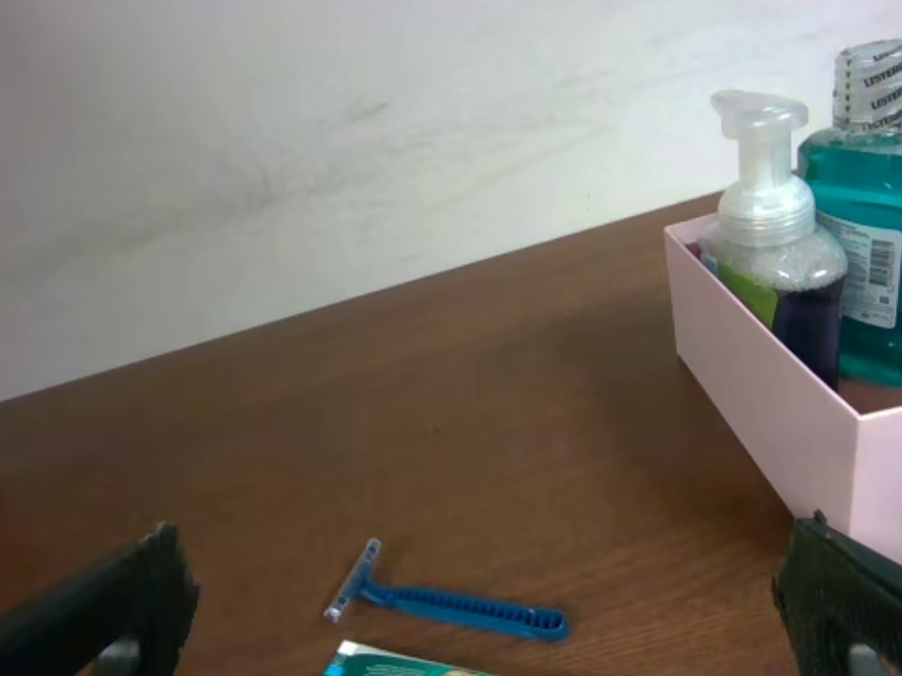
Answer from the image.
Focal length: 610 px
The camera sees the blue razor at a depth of 28 centimetres.
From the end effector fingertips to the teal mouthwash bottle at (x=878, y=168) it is 27 centimetres.
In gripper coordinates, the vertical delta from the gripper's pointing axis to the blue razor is 16 centimetres down.
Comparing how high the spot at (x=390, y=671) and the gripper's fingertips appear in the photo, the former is lower.
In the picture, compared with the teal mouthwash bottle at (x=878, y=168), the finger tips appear lower.
